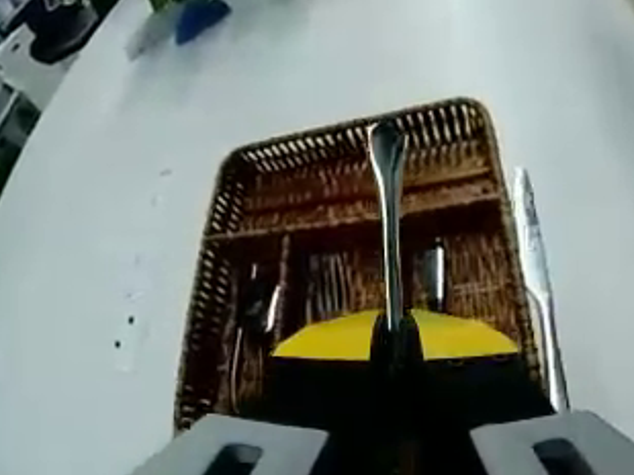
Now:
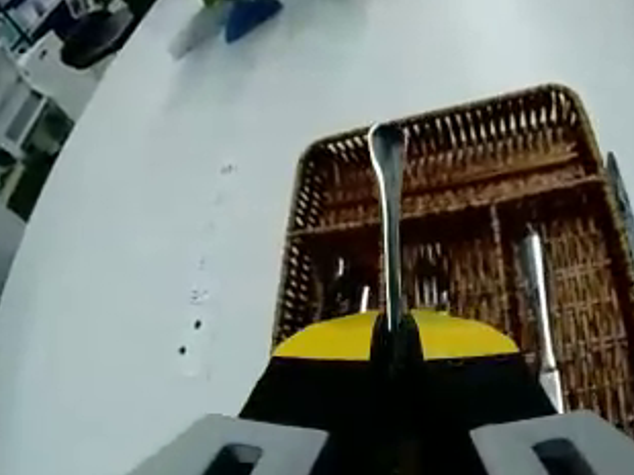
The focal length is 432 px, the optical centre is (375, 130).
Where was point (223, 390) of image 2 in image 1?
[149, 386]
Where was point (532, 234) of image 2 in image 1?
[437, 247]
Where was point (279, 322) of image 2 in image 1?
[191, 321]
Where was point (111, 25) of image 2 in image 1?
[81, 20]
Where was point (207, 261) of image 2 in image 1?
[142, 260]
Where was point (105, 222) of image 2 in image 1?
[58, 219]
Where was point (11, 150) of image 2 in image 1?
out of view
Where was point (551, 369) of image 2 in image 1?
hidden
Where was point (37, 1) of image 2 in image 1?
out of view
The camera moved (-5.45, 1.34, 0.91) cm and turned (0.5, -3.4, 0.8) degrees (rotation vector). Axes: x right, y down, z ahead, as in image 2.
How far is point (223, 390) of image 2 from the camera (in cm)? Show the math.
In image 1: (149, 386)
Lens distortion: too large to triangulate
Depth ~ 31.9 cm
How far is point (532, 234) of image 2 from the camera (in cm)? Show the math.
In image 1: (437, 247)
Lens distortion: too large to triangulate
Depth ~ 31.2 cm
